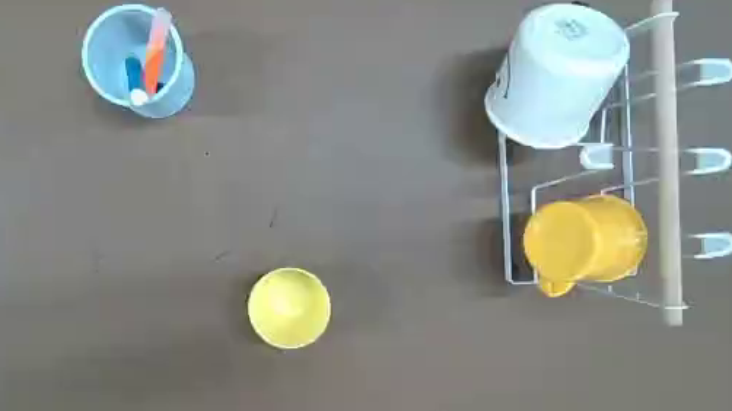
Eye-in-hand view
(1) What gripper opening do I need for the yellow IKEA cup @ x=592, y=238? No need to be exact.
Solution: I'd put it at 0.07 meters.
(2) Of the yellow IKEA cup @ x=592, y=238 and the blue cup @ x=118, y=34, which lies nearer to the camera?
Solution: The closer one is the yellow IKEA cup.
(3) The yellow IKEA cup @ x=592, y=238 — how long is it? No need to be exact.
Solution: It's about 0.10 meters long.
